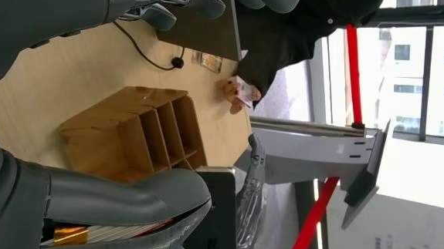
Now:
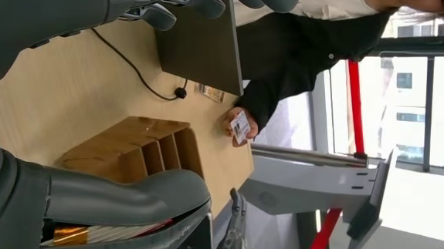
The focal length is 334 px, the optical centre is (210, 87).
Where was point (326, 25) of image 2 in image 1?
out of view
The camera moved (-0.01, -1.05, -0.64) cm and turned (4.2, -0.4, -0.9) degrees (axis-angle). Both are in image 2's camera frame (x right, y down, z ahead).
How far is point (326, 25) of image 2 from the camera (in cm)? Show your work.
Same point in image 1: out of view, so can't triangulate
Estimated depth: about 78.8 cm
